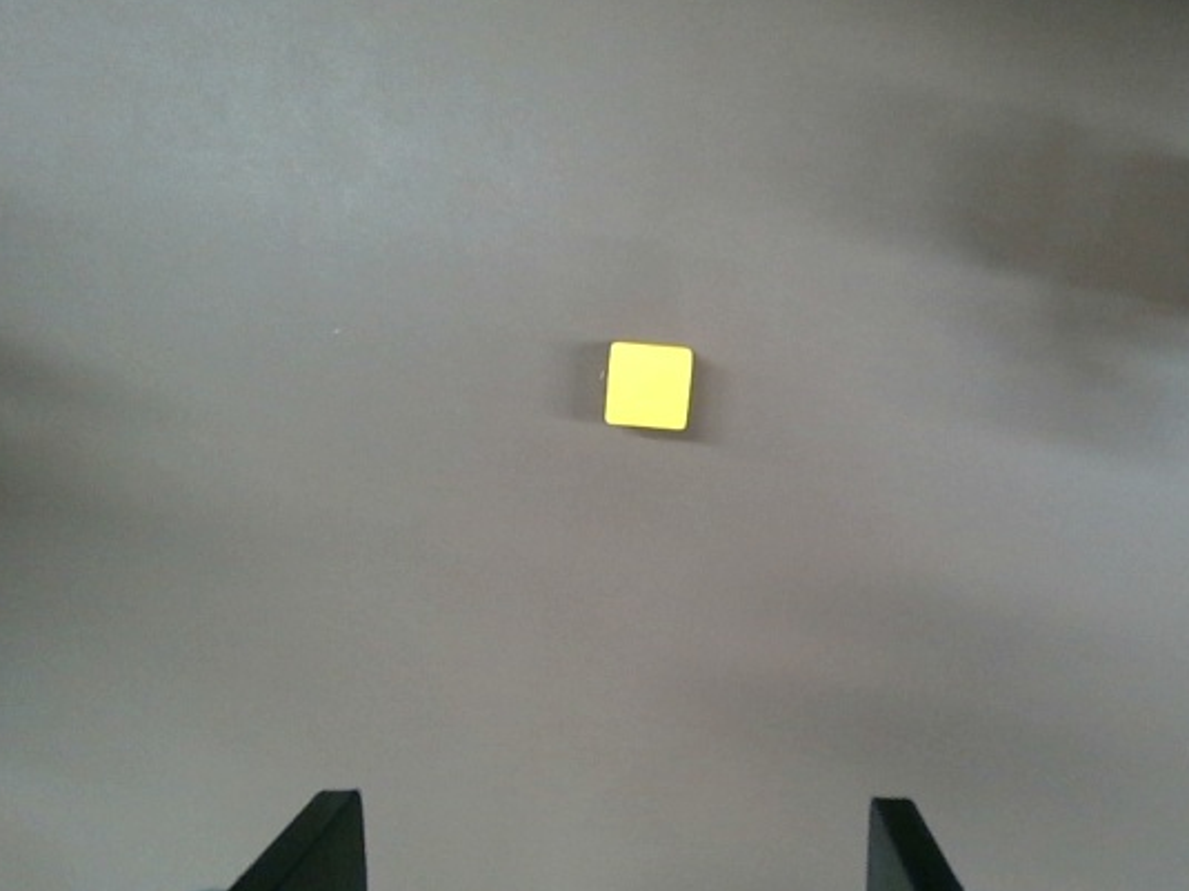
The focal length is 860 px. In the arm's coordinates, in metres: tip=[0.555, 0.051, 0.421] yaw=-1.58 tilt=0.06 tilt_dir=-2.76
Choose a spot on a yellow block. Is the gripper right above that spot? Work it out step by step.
Yellow block: at (647, 374)
Spot straight below the gripper: (644, 487)
Error right in the picture ≈ 0.004 m
Error up in the picture ≈ 0.077 m
Picture right, in the arm's axes = (cos(yaw), sin(yaw)) = (cos(-1.58), sin(-1.58)) = (-0.009, -1.000)
Picture up, in the arm's axes = (-sin(yaw), cos(yaw)) = (1.000, -0.009)
Move = error right × picture right + error up × picture up = 0.004 × (-0.009, -1.000) + 0.077 × (1.000, -0.009) = (0.077, -0.005) m
Target = tip + move = (0.555, 0.051) + (0.077, -0.005) = (0.632, 0.046) m
Length of the move = √(0.077² + (-0.005)²) = 0.077 m
Lined up (within 0.02 m)? 0.077 ≥ 0.02, so no
